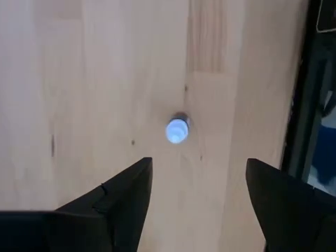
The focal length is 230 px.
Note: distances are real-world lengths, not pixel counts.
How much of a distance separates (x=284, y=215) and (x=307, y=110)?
157 mm

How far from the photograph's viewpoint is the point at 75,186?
253 millimetres

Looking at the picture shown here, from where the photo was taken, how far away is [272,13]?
0.183 meters

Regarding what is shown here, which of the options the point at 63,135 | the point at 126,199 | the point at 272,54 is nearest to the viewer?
the point at 126,199

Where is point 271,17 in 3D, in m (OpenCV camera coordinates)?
(0.086, -0.090, 0.183)

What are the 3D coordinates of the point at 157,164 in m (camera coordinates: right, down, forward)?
(-0.011, 0.039, 0.232)

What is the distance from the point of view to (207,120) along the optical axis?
0.700ft

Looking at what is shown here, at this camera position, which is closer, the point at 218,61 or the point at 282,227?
the point at 282,227

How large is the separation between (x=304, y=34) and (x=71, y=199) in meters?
0.285

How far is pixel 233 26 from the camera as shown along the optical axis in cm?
18.9

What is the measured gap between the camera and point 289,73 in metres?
0.193

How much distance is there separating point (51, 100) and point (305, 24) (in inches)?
9.53

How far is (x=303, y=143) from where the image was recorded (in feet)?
0.670

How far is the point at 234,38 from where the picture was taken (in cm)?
19.2

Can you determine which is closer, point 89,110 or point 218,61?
point 218,61

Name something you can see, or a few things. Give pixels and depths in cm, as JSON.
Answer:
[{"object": "small white-capped bottle", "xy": [175, 131], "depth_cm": 18.1}]

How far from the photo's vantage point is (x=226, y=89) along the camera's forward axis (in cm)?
20.3

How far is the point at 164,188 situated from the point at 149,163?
0.488 feet
